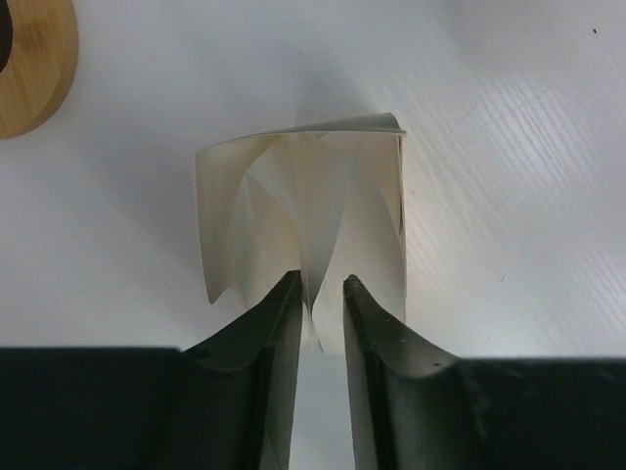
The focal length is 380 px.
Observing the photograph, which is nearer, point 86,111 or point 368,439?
point 368,439

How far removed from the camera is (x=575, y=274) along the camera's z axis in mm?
238

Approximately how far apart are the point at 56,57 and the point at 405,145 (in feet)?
0.623

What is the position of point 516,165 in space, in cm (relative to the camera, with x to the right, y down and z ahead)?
(11.5, -4.0, 21.9)

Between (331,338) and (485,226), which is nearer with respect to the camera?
(485,226)

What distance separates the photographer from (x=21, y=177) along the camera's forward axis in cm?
22.2

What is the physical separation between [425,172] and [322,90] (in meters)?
0.075

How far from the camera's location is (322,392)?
0.263 meters

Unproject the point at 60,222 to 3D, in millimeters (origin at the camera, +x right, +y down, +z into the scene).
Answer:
(-157, -8, 230)

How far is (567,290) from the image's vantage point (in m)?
0.241

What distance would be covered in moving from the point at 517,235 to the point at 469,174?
0.050 metres

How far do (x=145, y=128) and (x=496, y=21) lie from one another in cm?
19.8

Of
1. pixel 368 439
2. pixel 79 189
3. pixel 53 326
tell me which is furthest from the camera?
pixel 53 326

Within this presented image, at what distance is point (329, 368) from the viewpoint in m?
0.257

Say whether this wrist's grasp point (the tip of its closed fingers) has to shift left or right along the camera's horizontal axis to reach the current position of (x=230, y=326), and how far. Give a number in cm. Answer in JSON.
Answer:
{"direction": "left", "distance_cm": 2.2}

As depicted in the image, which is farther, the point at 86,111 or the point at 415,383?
the point at 86,111

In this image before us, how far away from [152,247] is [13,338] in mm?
120

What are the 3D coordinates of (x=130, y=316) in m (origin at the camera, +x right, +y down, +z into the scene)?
(-0.122, 0.053, 0.248)

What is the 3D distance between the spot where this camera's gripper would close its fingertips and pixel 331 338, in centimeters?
11.2

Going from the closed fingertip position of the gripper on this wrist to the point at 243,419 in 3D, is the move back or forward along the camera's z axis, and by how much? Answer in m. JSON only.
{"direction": "back", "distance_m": 0.094}

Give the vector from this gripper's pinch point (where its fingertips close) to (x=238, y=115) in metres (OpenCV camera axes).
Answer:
(-0.045, -0.086, 0.062)

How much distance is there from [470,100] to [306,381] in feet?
0.667

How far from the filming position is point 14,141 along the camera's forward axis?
0.216 m

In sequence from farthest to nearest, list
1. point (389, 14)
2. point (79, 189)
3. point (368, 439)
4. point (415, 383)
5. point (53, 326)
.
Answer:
point (53, 326)
point (79, 189)
point (389, 14)
point (368, 439)
point (415, 383)

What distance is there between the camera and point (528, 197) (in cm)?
22.4

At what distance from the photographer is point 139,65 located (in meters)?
0.204

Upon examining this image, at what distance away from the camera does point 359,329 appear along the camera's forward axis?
0.093 meters
